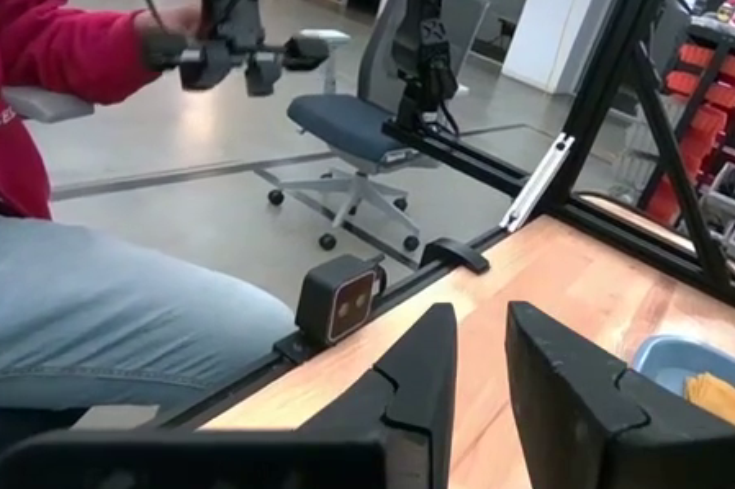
If this photo were flipped vertically, which side would the yellow-orange napkin @ (712, 393) be on, right or left?
Answer:
right
With the camera turning leftward, would whatever is at the centre of the current view leave the shot earlier or later than the yellow-orange napkin @ (712, 393)?
Answer:
later
If the photo were rotated 180 degrees, which side would the tray @ (673, 358) end up on, left or right?
Answer:
left
